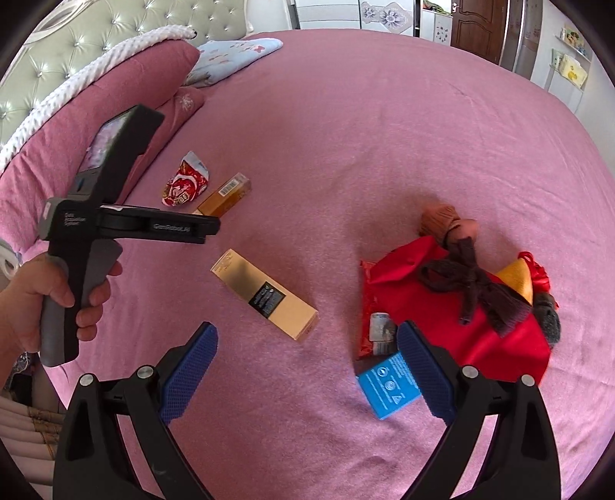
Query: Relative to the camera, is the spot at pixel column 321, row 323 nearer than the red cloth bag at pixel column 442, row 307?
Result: no
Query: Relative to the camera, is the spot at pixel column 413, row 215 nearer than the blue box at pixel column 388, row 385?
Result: no
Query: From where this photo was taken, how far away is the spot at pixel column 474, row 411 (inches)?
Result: about 1.9 in
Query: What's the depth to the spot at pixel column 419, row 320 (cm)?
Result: about 16.3 cm
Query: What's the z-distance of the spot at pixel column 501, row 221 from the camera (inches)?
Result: about 9.7 in
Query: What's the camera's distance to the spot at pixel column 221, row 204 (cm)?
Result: about 31.0 cm
